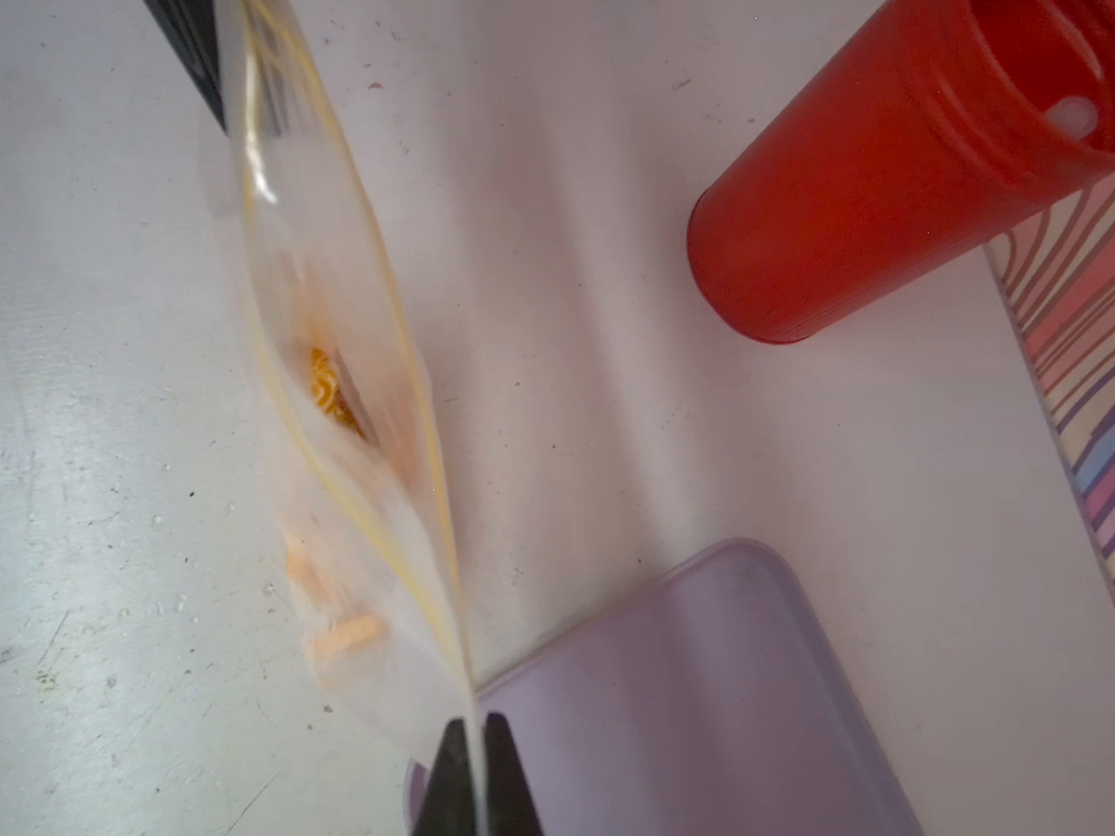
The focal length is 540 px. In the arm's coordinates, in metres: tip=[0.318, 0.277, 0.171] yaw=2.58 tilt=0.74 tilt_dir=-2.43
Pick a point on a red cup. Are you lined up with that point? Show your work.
Red cup: pixel (866, 208)
Going straight down, the gripper lands at: (400, 643)
Gap right in the picture ≈ 0.183 m
Gap up in the picture ≈ 0.174 m
Picture right, in the arm's axes = (cos(yaw), sin(yaw)) = (cos(2.58), sin(2.58)) = (-0.846, 0.533)
Picture up, in the arm's axes = (-sin(yaw), cos(yaw)) = (-0.533, -0.846)
Move = gap right × picture right + gap up × picture up = 0.183 × (-0.846, 0.533) + 0.174 × (-0.533, -0.846) = (-0.248, -0.050) m
Goal = tip + move = (0.318, 0.277) + (-0.248, -0.050) = (0.070, 0.227) m
Distance to move = √((-0.248)² + (-0.050)²) = 0.253 m
Lined up (within 0.02 m)? 0.253 ≥ 0.02, so no
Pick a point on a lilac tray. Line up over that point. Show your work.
Lilac tray: pixel (717, 794)
Going straight down, the gripper lands at: (400, 643)
Gap right in the picture ≈ 0.161 m
Gap up in the picture ≈ -0.070 m
Picture right, in the arm's axes = (cos(yaw), sin(yaw)) = (cos(2.58), sin(2.58)) = (-0.846, 0.533)
Picture up, in the arm's axes = (-sin(yaw), cos(yaw)) = (-0.533, -0.846)
Move = gap right × picture right + gap up × picture up = 0.161 × (-0.846, 0.533) + (-0.070) × (-0.533, -0.846) = (-0.099, 0.145) m
Goal = tip + move = (0.318, 0.277) + (-0.099, 0.145) = (0.219, 0.422) m
Distance to move = √((-0.099)² + 0.145²) = 0.176 m
Already lined up (within 0.02 m)? 0.176 ≥ 0.02, so no
